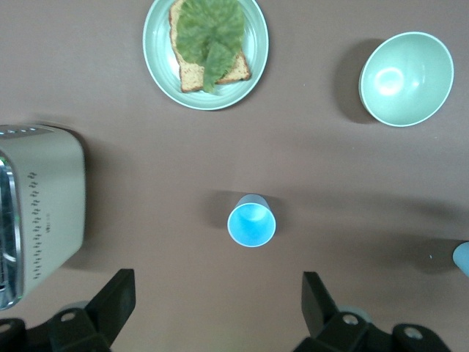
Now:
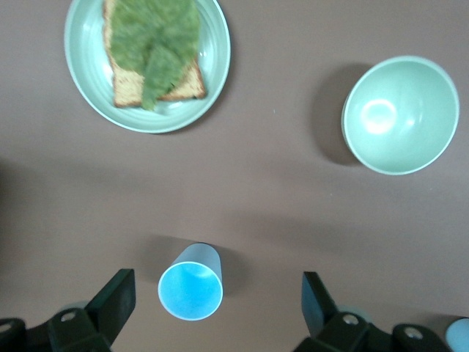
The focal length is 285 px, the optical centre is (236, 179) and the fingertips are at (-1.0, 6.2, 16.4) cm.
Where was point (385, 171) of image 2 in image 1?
[397, 125]
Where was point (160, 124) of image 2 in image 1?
[217, 102]
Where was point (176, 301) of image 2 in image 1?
[240, 235]
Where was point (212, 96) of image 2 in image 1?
[256, 77]
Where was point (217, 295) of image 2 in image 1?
[270, 228]
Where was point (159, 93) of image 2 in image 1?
[216, 78]
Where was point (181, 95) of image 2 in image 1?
[232, 78]
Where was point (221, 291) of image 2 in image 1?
[274, 224]
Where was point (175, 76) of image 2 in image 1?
[228, 64]
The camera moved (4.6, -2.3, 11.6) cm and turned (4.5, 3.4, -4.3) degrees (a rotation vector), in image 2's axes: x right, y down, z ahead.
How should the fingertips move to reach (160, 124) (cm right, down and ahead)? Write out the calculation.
Match in image 1: (217, 102)
Lens distortion: small
Corrected for the turn = (217, 102) rotated by (-4.5, -3.4, 4.3) degrees = (205, 123)
Disparity in x = 205 − 160 = 45 px
Pixels from centre = 205 − 236 = -31 px
Depth = (focal length × move right − pixels from centre × move ahead) / disparity = (285 × 4.6 − (-31) × 11.6) / 45 = (1311 − (-359.6)) / 45 = 1670.6 / 45 = 37.1 cm
Right of the camera = (x − centre x) × depth / focal length = (160 − 236) × 37.1 / 285 = -9.9 cm
Down from the camera = (y − centre y) × depth / focal length = (124 − 179) × 37.1 / 285 = -7.2 cm
Offset = (right, down, depth) − fingertips = (-9.9, -7.2, 37.1) − (-1.0, 6.2, 16.4) = (-8.9, -13.4, 20.7) cm
Would closing now pinch that exact spot? no
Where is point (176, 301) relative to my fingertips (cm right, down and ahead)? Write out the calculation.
Match in image 1: (240, 235)
Lens distortion: small
Corrected for the turn = (240, 235) rotated by (-4.5, -3.4, 4.3) degrees = (218, 258)
Disparity in y = 258 − 301 = -43 px
Pixels from centre = 258 − 179 = 79 px
Depth = (focal length × move down − pixels from centre × move ahead) / disparity = (285 × (-2.3) − 79 × 11.6) / (-43) = (-655.5 − 916.4) / (-43) = -1571.9 / (-43) = 36.6 cm
Right of the camera ≈ -7.8 cm
Down from the camera ≈ 15.8 cm
Offset = (right, down, depth) − fingertips = (-7.8, 15.8, 36.6) − (-1.0, 6.2, 16.4) = (-6.8, 9.6, 20.2) cm
Would closing now pinch that exact spot? no
